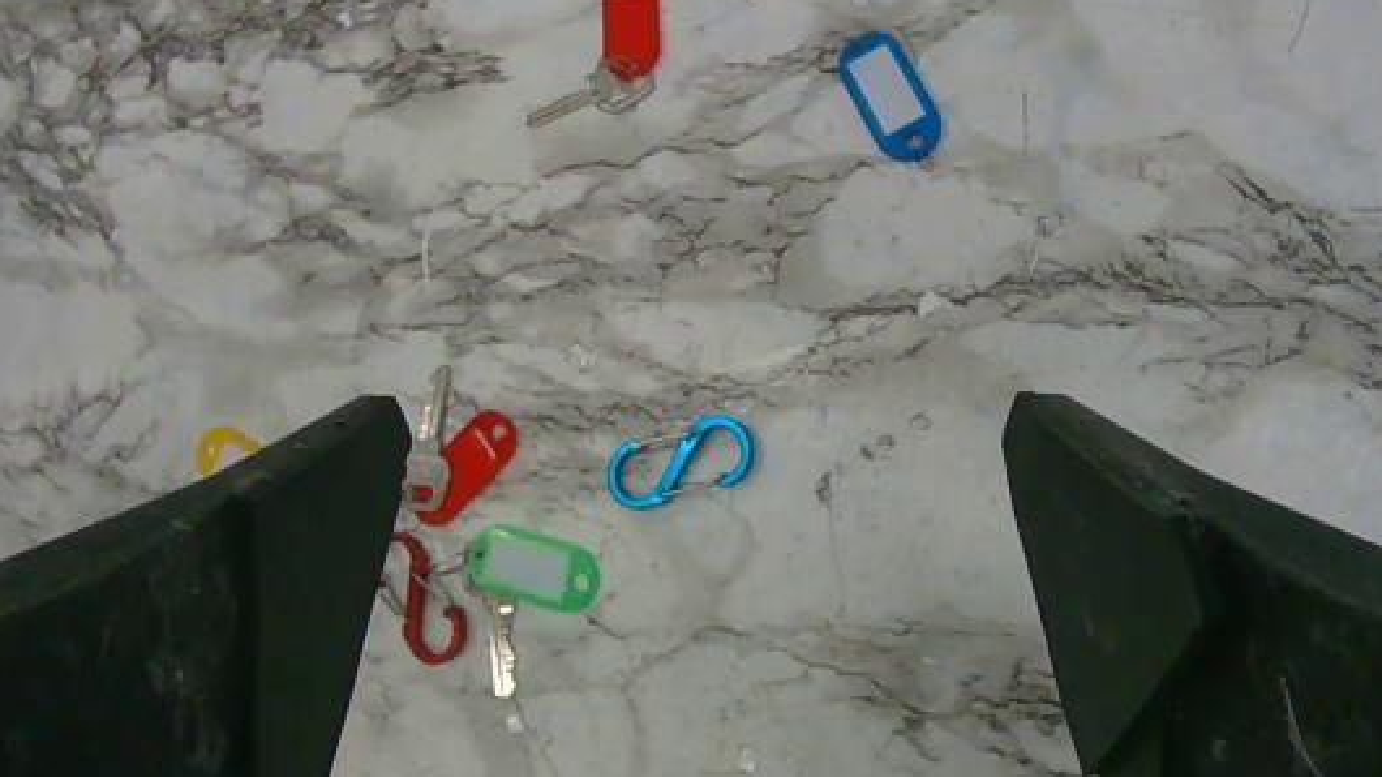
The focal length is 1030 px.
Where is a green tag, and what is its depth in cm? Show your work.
Location: (522, 567)
Endpoints: (523, 600), (544, 535)
Size in the image = sqrt((544 - 523)**2 + (600 - 535)**2) = 68 px
Real size ~ 2.3 cm
Depth = focal length * real size / size in the image = 1030 * 2.3 / 68 = 34.8 cm
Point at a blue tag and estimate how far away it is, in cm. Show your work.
Location: (882, 79)
Endpoints: (862, 112), (922, 81)
Size in the image = sqrt((922 - 862)**2 + (112 - 81)**2) = 68 px
Real size ~ 2.2 cm
Depth = focal length * real size / size in the image = 1030 * 2.2 / 68 = 33.3 cm
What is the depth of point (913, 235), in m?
0.327
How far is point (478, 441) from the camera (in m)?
0.363
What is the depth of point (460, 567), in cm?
35.6
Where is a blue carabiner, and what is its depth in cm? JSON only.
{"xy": [702, 426], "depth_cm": 33.1}
